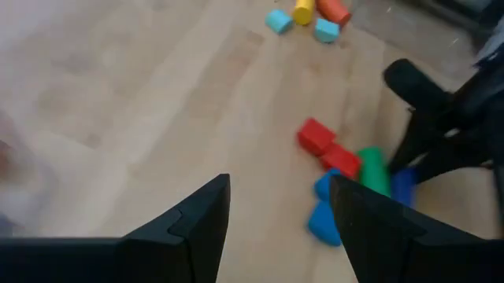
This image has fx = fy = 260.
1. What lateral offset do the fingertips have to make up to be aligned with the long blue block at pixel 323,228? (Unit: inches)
Right 2.2 inches
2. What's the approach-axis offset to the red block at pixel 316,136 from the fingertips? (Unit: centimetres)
17.6 centimetres
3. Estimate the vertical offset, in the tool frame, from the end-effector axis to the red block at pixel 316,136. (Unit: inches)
Down 1.4 inches
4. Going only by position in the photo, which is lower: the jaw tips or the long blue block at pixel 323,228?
The long blue block at pixel 323,228
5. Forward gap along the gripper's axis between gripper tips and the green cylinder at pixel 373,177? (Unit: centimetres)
15.0 centimetres
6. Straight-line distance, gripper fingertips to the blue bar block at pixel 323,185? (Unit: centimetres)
16.5 centimetres
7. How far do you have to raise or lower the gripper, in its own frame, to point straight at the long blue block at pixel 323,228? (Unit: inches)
Down 4.0 inches
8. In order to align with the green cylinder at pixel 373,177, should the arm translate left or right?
Right
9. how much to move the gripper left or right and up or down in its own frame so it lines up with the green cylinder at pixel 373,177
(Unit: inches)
Right 4.7 inches, down 2.9 inches
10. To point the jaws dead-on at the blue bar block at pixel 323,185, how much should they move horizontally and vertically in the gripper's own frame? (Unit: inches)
Right 2.4 inches, down 2.9 inches
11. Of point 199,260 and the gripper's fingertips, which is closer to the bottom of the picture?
Point 199,260
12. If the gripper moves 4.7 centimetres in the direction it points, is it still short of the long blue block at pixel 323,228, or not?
Yes
